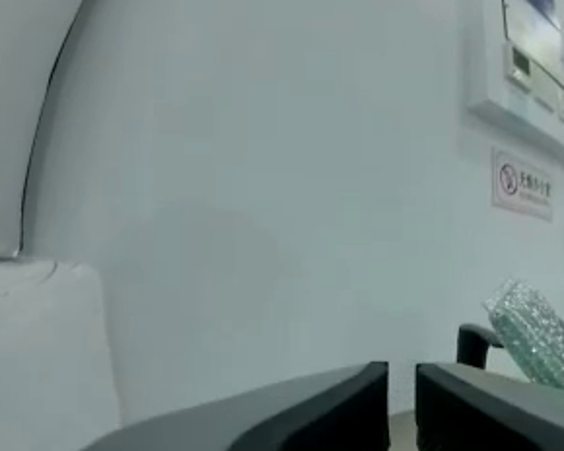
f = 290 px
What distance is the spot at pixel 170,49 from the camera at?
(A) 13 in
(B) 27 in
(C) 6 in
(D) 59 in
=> A
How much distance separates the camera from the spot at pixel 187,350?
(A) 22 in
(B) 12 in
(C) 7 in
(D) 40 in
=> B
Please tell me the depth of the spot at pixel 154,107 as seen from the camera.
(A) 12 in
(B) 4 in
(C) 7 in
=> A
